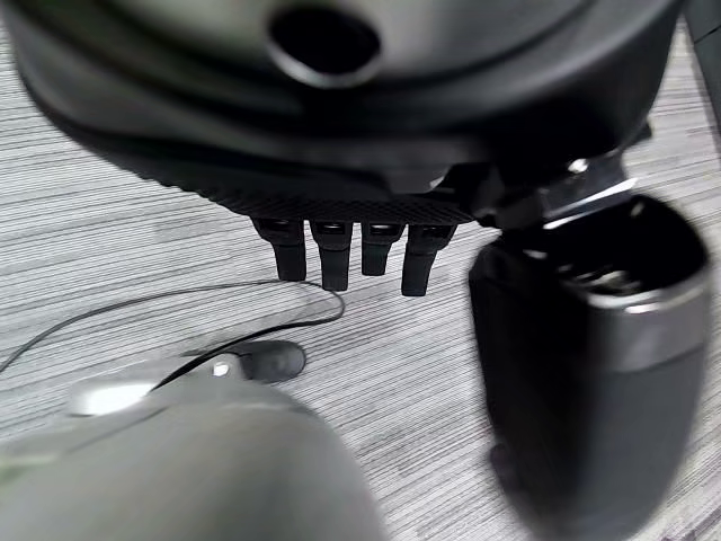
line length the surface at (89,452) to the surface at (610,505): 0.25m
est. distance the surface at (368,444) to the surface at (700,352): 0.61m
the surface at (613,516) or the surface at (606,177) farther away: the surface at (613,516)
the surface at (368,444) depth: 0.62m
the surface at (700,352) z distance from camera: 0.08m
